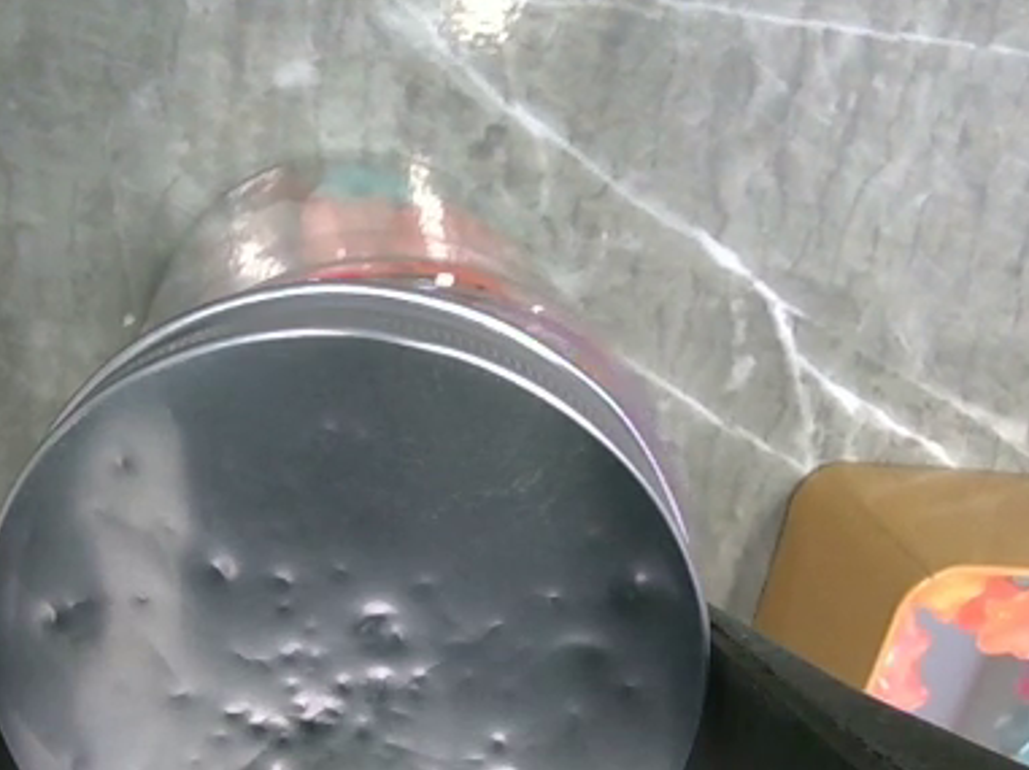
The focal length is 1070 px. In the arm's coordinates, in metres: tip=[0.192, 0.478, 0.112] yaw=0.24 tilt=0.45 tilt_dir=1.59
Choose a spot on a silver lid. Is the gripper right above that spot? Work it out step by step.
Silver lid: at (344, 622)
Going straight down, the gripper lands at: (347, 621)
Gap right in the image ~ -0.001 m
Gap up in the image ~ 0.020 m
Image right, in the arm's axes = (cos(yaw), sin(yaw)) = (cos(0.24), sin(0.24)) = (0.971, 0.238)
Image up, in the arm's axes = (-sin(yaw), cos(yaw)) = (-0.238, 0.971)
Move = gap right * image right + gap up * image up = -0.001 * (0.971, 0.238) + 0.020 * (-0.238, 0.971) = (-0.006, 0.019) m
Target = tip + move = (0.192, 0.478) + (-0.006, 0.019) = (0.186, 0.497) m
Length of the move = sqrt((-0.006)**2 + 0.019**2) = 0.01992 m
Lined up (within 0.02 m)? 0.01992 < 0.02, so yes
